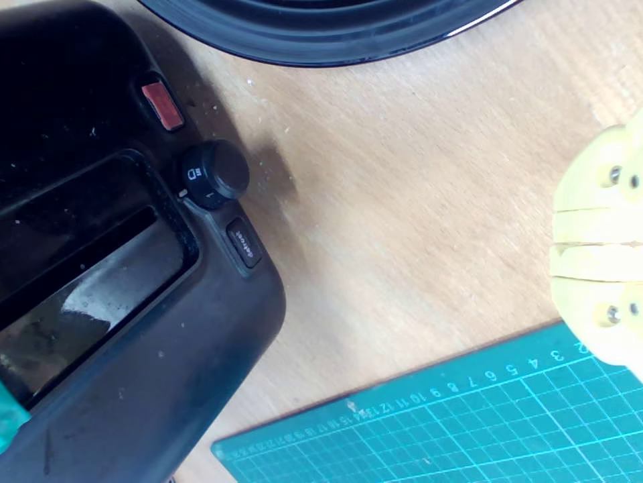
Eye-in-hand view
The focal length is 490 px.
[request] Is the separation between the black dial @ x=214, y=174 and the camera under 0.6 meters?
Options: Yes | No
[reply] Yes
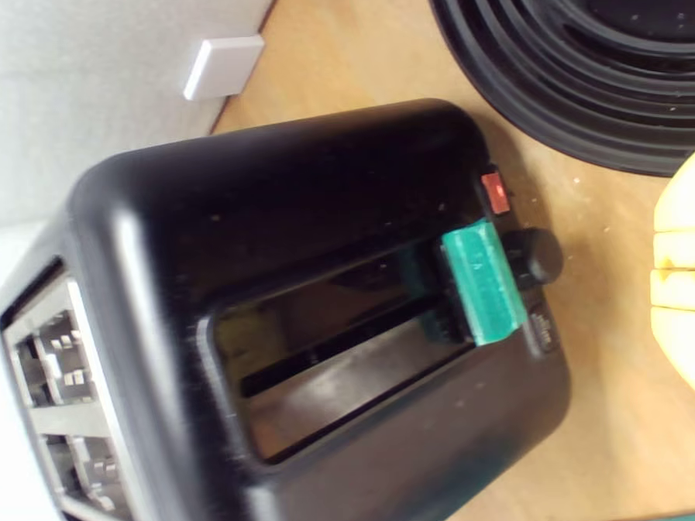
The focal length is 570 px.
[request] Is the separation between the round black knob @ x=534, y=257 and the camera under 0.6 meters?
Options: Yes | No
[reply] Yes
